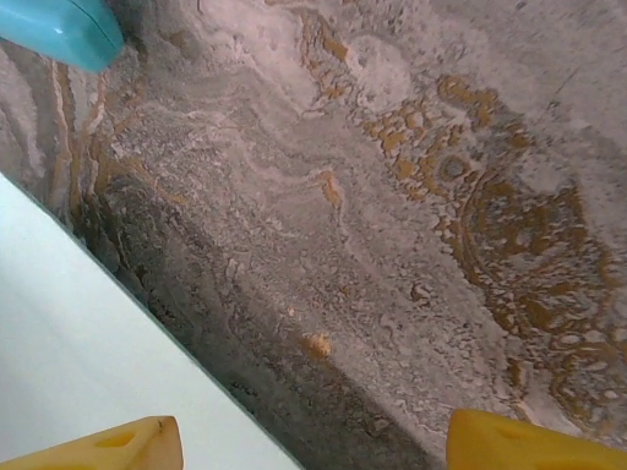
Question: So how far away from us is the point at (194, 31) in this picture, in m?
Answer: 0.119 m

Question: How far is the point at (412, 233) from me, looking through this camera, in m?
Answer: 0.106 m

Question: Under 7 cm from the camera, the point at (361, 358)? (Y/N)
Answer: N

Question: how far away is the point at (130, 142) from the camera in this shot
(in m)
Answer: 0.129 m

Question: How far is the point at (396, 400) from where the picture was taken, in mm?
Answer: 112 mm

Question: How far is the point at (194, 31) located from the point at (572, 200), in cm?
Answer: 9.4 cm

